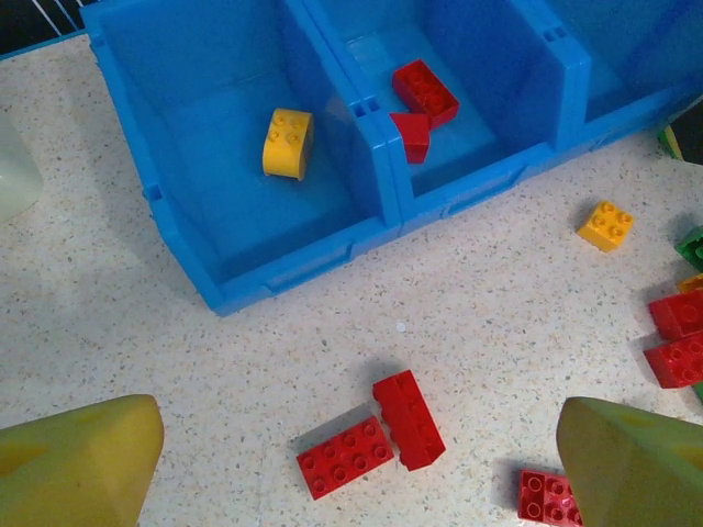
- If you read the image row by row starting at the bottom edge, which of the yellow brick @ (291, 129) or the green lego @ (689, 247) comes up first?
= the green lego
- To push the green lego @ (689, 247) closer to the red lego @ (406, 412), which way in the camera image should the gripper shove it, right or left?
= left
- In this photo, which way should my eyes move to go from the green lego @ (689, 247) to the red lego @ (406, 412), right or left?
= left
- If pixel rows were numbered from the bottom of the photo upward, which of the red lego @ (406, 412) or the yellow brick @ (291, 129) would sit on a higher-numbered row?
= the yellow brick
